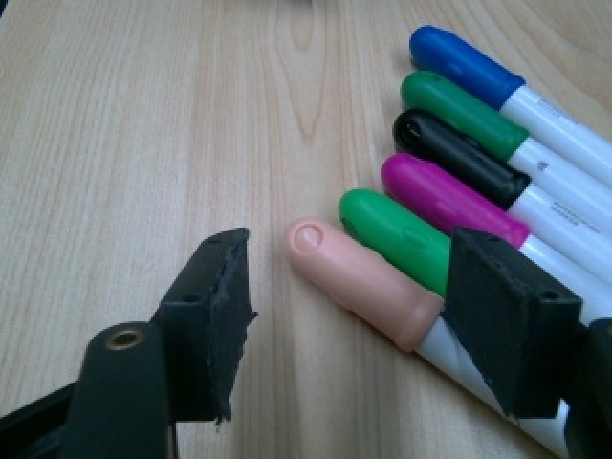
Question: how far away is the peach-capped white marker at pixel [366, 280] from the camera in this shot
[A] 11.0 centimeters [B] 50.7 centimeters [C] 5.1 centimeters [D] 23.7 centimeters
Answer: A

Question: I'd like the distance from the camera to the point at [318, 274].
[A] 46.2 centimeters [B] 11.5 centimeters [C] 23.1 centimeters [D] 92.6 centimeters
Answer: B

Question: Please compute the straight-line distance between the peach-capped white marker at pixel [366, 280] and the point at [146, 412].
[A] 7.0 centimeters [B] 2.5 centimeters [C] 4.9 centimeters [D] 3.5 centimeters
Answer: A

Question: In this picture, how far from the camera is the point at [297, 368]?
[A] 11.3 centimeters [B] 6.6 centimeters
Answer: A

